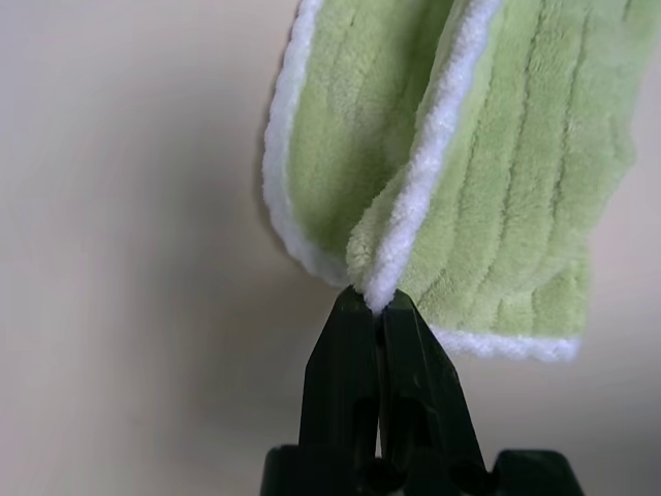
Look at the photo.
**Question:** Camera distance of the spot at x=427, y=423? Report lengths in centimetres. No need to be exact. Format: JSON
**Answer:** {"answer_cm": 7}

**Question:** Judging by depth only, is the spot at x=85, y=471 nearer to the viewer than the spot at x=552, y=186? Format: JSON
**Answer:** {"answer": false}

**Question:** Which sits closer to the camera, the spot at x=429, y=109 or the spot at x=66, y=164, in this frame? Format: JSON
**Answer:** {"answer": "spot at x=429, y=109"}

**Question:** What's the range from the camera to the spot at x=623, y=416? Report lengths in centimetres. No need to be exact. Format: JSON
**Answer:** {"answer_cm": 17}

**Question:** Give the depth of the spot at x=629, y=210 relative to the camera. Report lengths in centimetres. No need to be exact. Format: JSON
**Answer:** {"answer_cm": 16}

